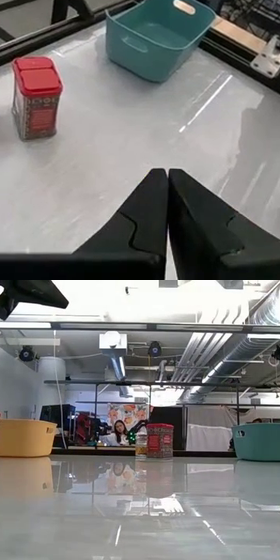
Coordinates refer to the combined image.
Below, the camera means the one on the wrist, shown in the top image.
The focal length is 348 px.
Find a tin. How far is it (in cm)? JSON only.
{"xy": [36, 96], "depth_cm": 38.4}
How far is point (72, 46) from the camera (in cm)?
59.6
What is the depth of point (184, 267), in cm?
8.2
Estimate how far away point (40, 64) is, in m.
0.412
